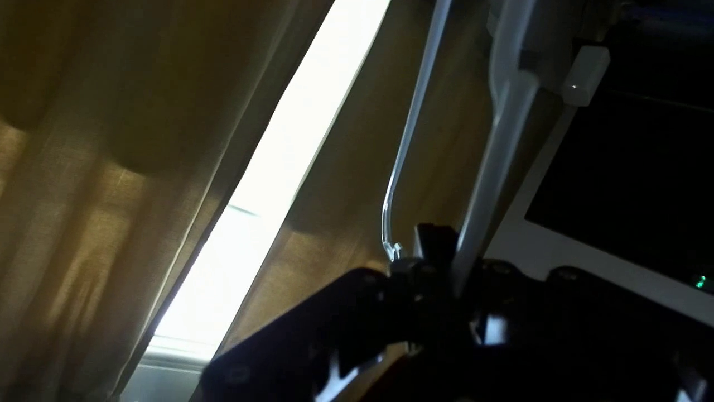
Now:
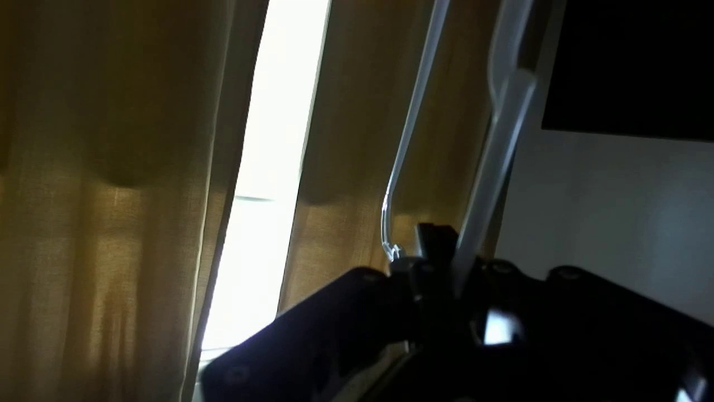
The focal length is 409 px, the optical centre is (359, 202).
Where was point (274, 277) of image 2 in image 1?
[241, 286]
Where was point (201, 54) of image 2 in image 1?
[236, 77]
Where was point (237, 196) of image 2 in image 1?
[230, 205]
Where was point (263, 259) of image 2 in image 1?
[236, 268]
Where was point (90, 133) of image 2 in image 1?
[117, 118]
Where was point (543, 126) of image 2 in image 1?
[526, 217]
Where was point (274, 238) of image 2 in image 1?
[252, 251]
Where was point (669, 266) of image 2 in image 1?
hidden
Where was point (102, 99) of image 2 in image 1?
[138, 91]
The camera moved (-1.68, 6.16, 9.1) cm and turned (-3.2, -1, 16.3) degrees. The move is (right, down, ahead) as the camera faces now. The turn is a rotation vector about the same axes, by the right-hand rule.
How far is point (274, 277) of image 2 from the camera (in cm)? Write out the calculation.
Match in image 1: (241, 286)
Lens distortion: small
Without the rotation = (241, 286) rotated by (3.2, 1, -16.3) degrees = (275, 291)
Shift in y = 291 - 277 = 14 px
Pixels from centre = 291 - 202 = 89 px
Depth = (focal length · move down - pixels from centre · move ahead) / shift = (409 · 6.16 - 89 · 9.1) / 14 = (2519.44 - 809.9) / 14 = 1709.54 / 14 = 122.1 cm
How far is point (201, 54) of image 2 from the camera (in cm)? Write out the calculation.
Match in image 1: (236, 77)
Lens distortion: small
Without the rotation = (236, 77) rotated by (3.2, 1, -16.3) degrees = (208, 92)
Shift in y = 92 - 54 = 38 px
Pixels from centre = 92 - 202 = -110 px
Depth = (focal length · move down - pixels from centre · move ahead) / shift = (409 · 6.16 - (-110) · 9.1) / 38 = (2519.44 - (-1001)) / 38 = 3520.44 / 38 = 92.6 cm
